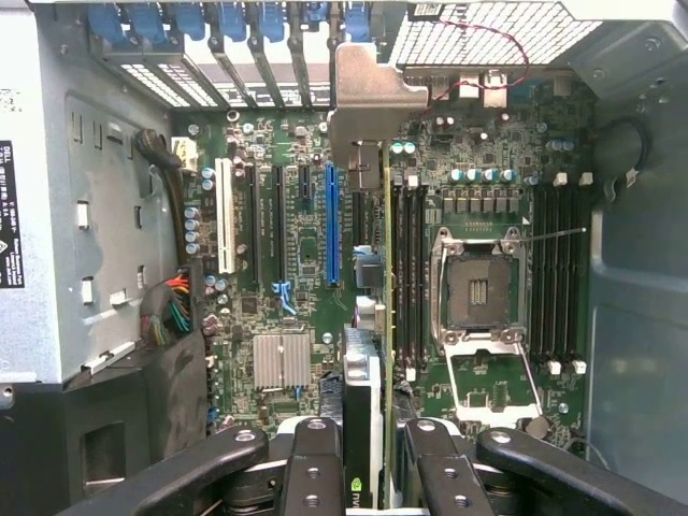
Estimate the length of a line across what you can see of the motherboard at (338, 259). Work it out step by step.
Actual span ≈ 31.6 cm
Edges: (190, 258), (587, 263)
Span in pixels = √((587 - 190)² + (263 - 258)²) = 397 px
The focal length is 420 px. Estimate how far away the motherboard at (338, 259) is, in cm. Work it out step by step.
Distance = focal length · actual span / span in pixels = 420 · 31.6 / 397 = 33.4 cm
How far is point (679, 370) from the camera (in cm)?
25.3
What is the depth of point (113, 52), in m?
0.215
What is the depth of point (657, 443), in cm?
27.0
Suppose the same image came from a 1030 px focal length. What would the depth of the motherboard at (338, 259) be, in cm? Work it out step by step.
Distance = focal length · actual span / span in pixels = 1030 · 31.6 / 397 = 82.0 cm
